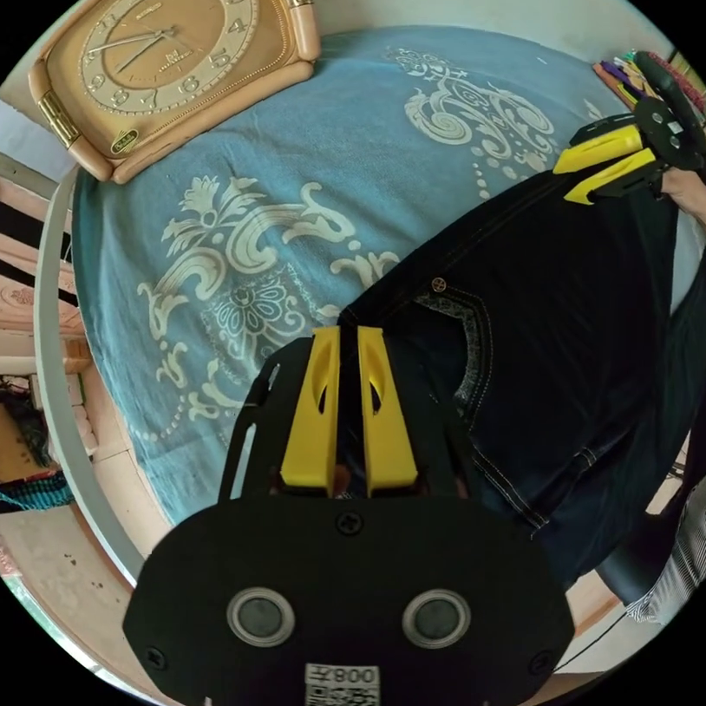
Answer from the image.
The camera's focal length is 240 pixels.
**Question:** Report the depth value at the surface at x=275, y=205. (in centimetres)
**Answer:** roughly 27.1 centimetres

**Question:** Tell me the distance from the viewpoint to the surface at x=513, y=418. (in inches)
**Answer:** roughly 9.5 inches

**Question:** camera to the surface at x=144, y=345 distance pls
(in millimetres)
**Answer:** roughly 280 millimetres

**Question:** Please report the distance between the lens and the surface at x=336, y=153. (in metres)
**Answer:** roughly 0.266 metres

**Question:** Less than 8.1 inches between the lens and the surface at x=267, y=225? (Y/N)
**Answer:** N

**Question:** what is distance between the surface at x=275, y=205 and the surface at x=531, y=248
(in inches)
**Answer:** roughly 13.0 inches

